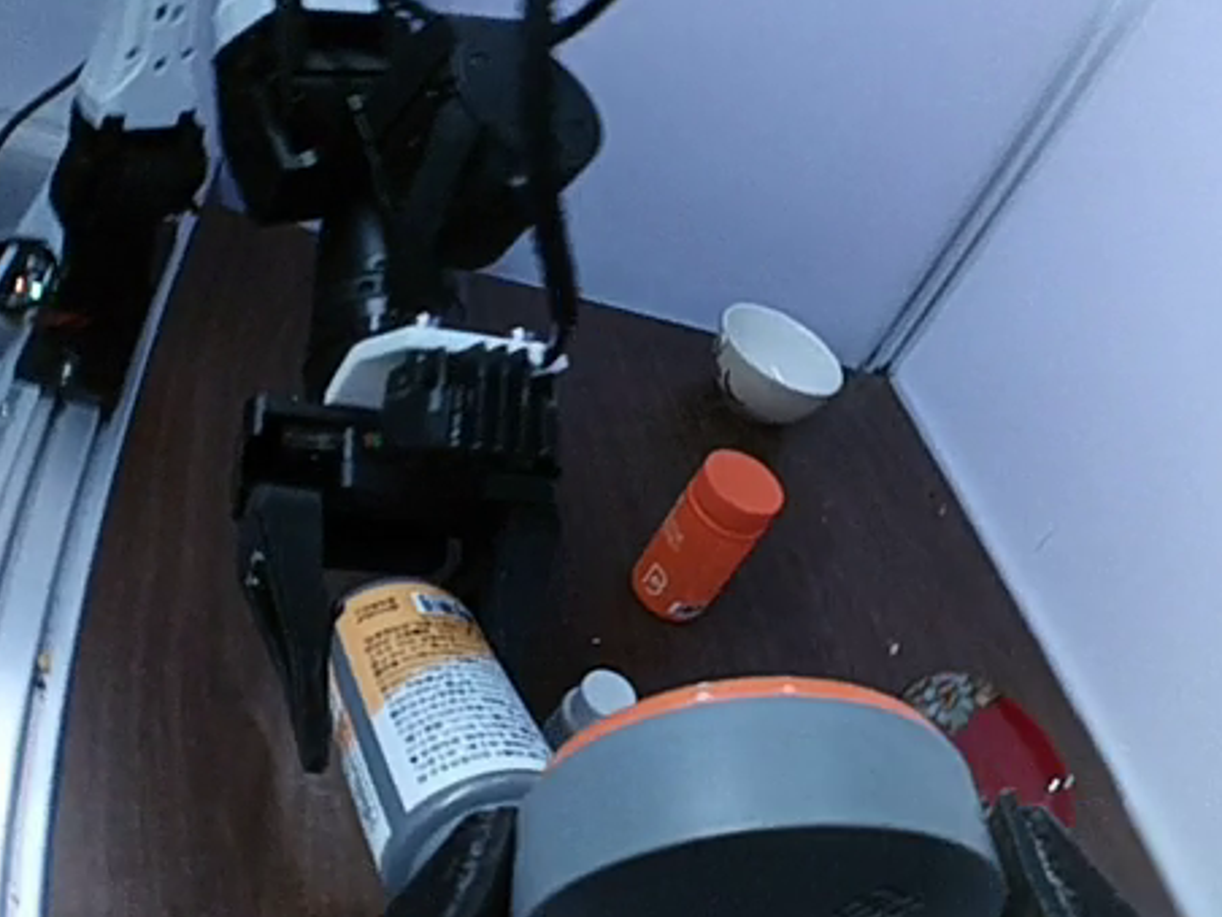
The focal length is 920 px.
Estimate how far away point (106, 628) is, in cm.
35.7
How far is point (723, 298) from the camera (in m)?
0.940
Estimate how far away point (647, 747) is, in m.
0.077
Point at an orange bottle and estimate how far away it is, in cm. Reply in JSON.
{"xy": [734, 496], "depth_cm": 51.5}
